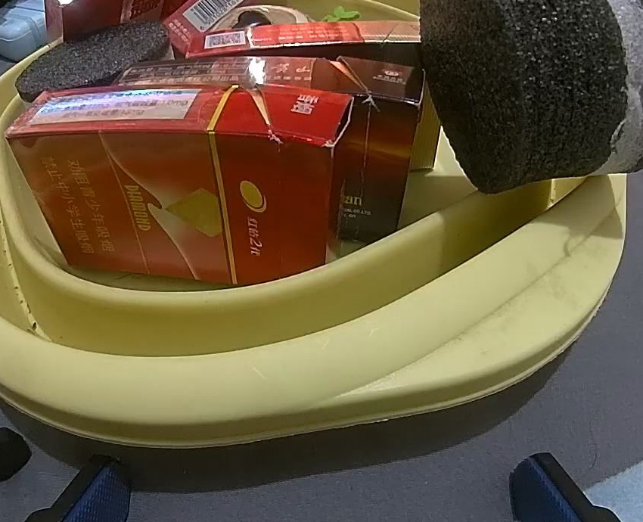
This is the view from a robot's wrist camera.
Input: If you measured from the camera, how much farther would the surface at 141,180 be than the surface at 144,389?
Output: About 41 millimeters.
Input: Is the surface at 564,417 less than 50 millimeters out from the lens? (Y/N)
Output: N.
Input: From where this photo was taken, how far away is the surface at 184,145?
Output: About 107 millimeters.
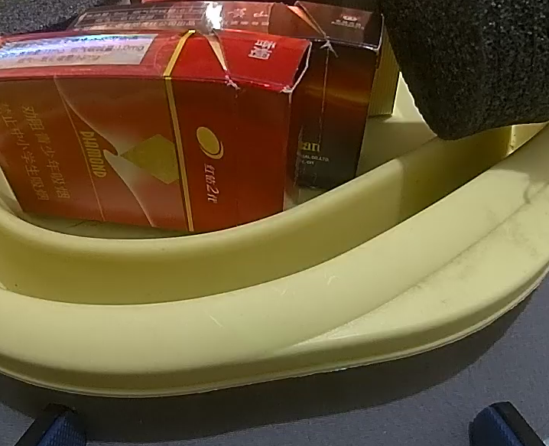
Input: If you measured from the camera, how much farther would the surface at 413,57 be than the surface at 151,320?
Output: About 28 millimeters.
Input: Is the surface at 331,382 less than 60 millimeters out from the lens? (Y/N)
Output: N.
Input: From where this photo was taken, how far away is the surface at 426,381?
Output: About 123 millimeters.
